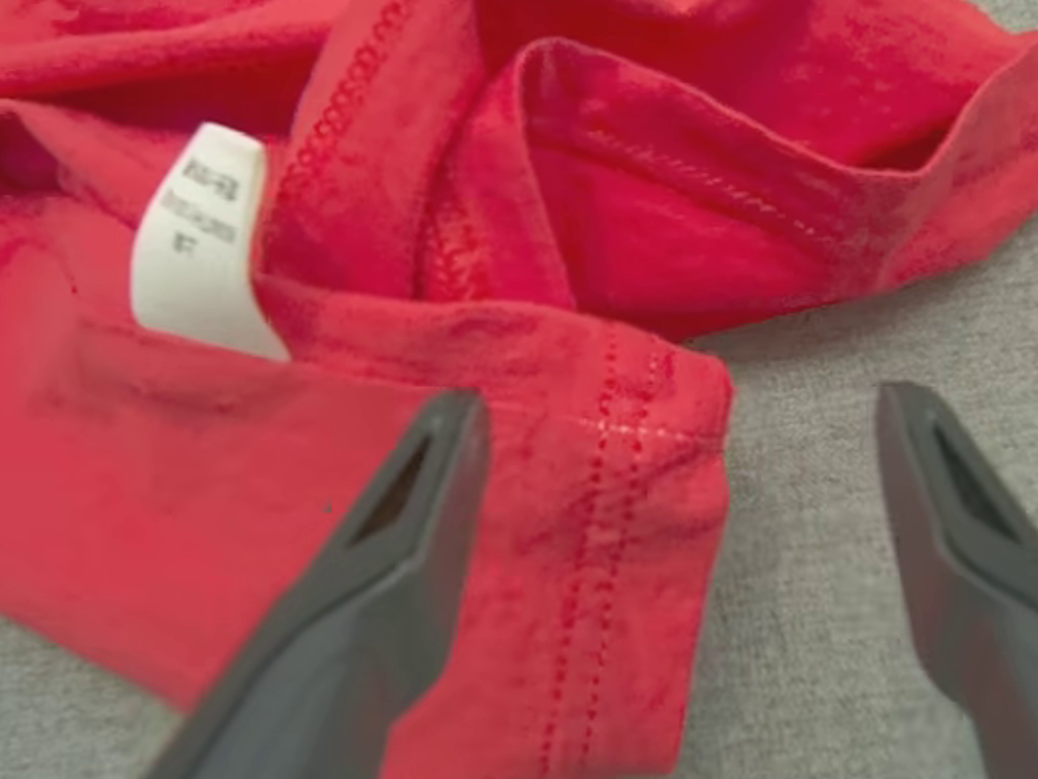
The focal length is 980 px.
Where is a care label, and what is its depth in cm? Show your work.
Position in the image: (202, 243)
Opposite edges: (188, 142), (211, 344)
Apparent size = sqrt((211 - 188)^2 + (344 - 142)^2) = 203 px
Real size: about 2.7 cm
Depth = focal length * real size / apparent size = 980 * 2.7 / 203 = 13.0 cm
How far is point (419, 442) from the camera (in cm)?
9.7
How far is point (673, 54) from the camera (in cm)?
15.9
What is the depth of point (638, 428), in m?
0.129
